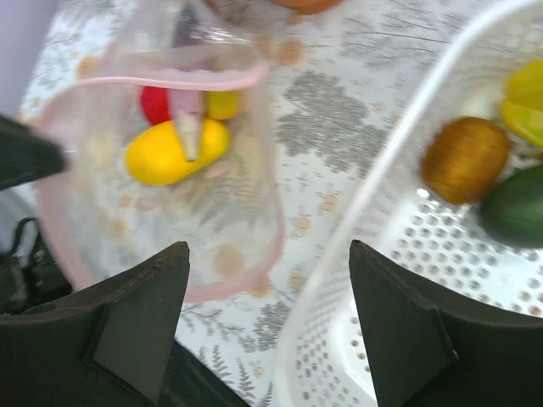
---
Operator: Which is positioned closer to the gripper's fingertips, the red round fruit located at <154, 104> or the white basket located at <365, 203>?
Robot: the white basket
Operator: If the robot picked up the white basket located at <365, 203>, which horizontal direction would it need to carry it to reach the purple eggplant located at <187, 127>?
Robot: left
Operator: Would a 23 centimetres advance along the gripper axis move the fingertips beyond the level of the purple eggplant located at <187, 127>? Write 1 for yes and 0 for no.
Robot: 1
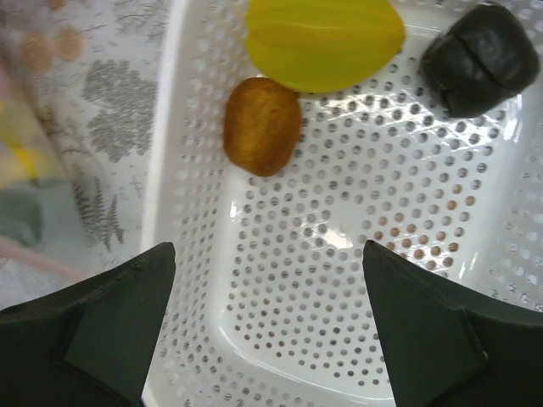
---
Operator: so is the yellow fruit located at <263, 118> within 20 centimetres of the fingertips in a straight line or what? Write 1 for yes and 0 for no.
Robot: 1
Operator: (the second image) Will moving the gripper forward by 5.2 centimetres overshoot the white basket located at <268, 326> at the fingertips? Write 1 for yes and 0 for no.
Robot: 1
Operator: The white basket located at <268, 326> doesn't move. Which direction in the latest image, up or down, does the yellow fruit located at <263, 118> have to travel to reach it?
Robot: down
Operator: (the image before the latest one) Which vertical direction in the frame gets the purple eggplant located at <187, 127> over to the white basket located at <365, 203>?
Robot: down
